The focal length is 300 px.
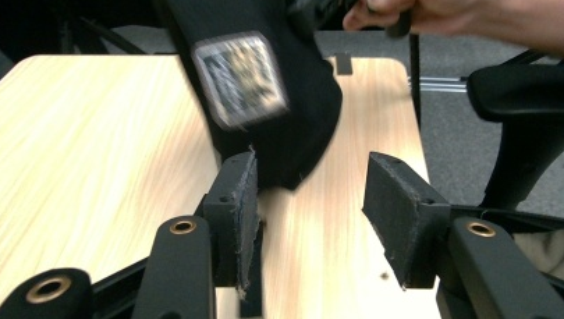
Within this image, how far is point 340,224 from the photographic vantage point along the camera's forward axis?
28.8 centimetres

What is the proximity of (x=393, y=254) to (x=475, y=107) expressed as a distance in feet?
1.155

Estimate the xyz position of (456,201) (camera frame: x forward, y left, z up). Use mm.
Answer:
(997, -581, -139)

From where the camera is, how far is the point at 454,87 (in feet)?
4.309

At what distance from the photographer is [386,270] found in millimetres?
261

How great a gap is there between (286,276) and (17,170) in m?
0.333

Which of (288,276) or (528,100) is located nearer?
(288,276)

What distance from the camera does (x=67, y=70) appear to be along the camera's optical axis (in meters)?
0.461

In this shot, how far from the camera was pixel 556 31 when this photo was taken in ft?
0.906

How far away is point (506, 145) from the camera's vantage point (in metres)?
0.432

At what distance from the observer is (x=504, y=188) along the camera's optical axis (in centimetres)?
49.4

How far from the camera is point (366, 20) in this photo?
0.942 ft

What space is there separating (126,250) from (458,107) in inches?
52.49

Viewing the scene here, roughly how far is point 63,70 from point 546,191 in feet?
4.502

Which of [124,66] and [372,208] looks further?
[124,66]

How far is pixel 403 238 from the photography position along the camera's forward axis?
3.16 inches

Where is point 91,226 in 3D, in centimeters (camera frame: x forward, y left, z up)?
(30.2, 19.0, -6.7)

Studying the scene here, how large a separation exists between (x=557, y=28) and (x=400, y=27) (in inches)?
5.51

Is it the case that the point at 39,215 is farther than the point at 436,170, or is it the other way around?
the point at 436,170

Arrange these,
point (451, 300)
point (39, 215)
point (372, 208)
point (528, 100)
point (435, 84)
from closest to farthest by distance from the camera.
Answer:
point (451, 300) → point (372, 208) → point (39, 215) → point (528, 100) → point (435, 84)

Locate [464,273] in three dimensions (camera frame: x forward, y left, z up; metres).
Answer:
(0.061, -0.037, -0.023)

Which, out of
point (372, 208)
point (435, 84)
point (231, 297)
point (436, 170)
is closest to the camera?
point (372, 208)

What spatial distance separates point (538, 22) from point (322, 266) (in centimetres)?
29.7
